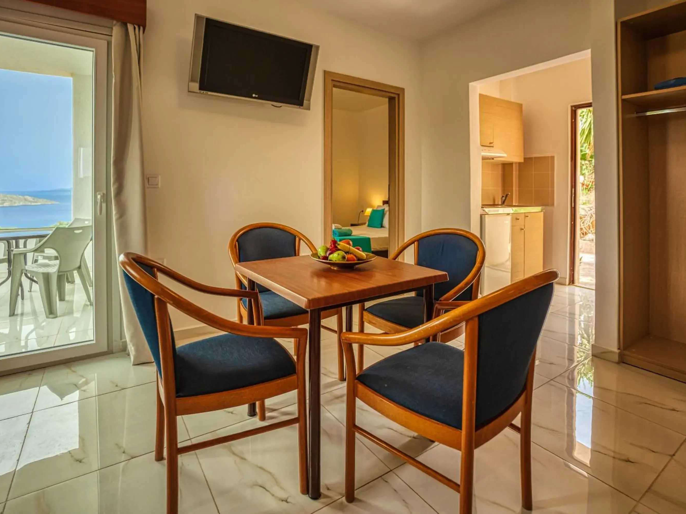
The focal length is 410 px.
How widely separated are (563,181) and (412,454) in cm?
421

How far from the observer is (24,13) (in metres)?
2.44

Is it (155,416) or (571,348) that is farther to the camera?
(571,348)

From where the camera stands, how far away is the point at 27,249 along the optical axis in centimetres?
264

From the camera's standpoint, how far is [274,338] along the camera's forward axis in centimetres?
161

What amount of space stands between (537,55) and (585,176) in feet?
7.04

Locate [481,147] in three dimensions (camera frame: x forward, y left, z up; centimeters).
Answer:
(448, -155, 121)

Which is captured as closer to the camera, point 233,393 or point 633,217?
point 233,393

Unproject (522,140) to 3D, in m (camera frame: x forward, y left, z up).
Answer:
(4.94, -2.22, 1.44)

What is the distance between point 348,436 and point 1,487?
1307 millimetres

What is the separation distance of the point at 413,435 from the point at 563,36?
3.06m

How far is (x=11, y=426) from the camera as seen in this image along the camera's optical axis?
199 cm

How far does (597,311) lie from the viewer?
2.61m

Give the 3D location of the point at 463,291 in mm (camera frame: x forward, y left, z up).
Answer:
(2010, -602, -172)

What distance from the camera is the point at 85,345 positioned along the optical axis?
279 cm

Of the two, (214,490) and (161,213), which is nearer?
(214,490)

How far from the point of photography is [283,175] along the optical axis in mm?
3440

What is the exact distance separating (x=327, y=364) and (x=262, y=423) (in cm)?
74

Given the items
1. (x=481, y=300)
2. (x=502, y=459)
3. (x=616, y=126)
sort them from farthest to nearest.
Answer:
1. (x=616, y=126)
2. (x=502, y=459)
3. (x=481, y=300)

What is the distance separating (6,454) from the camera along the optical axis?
1.77 metres

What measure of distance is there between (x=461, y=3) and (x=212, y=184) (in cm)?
254

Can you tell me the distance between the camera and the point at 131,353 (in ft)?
8.89

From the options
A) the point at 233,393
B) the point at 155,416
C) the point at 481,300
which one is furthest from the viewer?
the point at 155,416
